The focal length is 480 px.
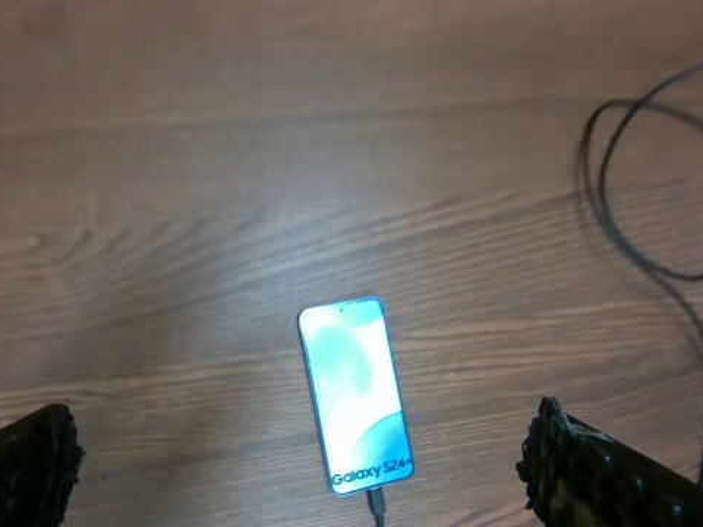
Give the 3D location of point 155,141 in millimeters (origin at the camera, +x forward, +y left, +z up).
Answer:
(400, 170, 106)

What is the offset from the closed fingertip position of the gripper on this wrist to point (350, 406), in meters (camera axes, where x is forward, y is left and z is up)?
(0.312, -0.008, -0.088)

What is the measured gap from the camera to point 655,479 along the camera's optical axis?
0.232 ft

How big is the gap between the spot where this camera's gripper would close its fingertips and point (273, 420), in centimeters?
32.3

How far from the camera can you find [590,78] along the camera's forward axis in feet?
1.72

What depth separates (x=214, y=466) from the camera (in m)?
0.38

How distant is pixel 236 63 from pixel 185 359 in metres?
0.27

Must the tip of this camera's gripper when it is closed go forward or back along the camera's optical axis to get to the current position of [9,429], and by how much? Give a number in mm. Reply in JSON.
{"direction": "back", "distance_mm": 21}

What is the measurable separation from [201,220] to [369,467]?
0.26m

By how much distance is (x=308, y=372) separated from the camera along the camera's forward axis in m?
0.41

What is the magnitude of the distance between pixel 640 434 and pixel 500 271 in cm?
21.2

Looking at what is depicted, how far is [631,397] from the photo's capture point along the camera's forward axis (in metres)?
0.49

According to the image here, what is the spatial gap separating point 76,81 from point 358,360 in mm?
342

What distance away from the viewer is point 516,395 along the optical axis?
1.498ft

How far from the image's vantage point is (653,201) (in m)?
0.52

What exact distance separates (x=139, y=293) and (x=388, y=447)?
248mm

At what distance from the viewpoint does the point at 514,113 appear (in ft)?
1.63

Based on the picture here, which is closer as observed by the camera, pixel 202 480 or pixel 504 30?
pixel 202 480

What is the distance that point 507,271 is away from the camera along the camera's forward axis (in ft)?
1.54

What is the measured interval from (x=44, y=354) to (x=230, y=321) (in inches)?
5.86

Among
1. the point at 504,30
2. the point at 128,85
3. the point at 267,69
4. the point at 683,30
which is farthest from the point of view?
the point at 683,30

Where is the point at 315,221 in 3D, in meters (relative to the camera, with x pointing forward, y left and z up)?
(0.428, 0.033, 0.037)

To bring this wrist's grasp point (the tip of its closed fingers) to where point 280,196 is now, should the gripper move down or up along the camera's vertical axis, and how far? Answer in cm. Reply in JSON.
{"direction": "up", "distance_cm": 9.3}

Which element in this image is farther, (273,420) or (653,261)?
(653,261)

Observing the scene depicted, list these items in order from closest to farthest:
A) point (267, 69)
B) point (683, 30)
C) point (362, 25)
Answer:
1. point (267, 69)
2. point (362, 25)
3. point (683, 30)

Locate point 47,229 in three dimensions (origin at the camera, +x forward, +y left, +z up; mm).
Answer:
(369, 250, 28)
